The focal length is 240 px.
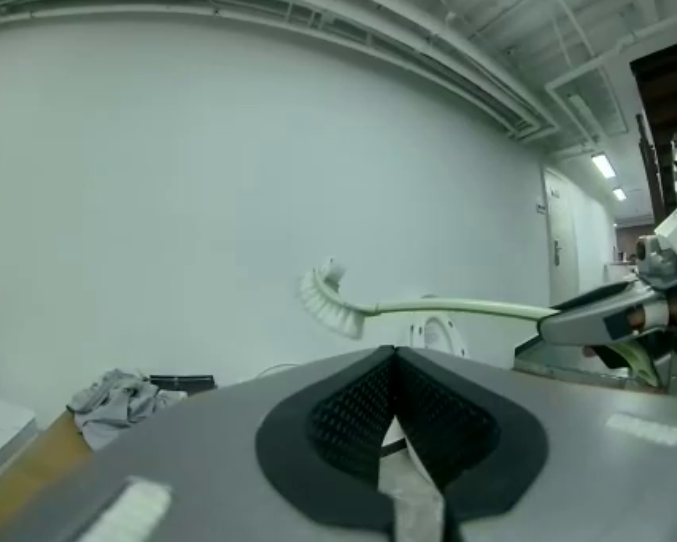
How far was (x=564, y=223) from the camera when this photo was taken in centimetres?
239.0

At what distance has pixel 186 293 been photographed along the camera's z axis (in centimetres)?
97.2

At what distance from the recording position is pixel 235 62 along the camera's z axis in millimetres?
963

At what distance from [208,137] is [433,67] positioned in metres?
1.53

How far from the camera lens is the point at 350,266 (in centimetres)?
122.3

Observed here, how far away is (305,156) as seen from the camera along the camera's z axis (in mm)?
1123

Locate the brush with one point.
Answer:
(420, 307)

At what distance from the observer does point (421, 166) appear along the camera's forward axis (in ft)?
4.53

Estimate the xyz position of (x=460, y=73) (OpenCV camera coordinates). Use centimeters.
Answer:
(86.5, -149.7, 129.3)

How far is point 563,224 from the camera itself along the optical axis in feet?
7.76

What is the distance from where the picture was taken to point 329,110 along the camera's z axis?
115.2 centimetres

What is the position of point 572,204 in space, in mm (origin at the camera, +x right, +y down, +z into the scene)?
(3643, -961, 2560)

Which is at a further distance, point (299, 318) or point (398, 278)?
point (398, 278)

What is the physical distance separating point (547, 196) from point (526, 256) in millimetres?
1095

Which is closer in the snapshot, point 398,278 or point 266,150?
point 266,150

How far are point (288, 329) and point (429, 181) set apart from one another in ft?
3.97

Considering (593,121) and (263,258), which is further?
(593,121)

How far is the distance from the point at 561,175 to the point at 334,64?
3586 millimetres
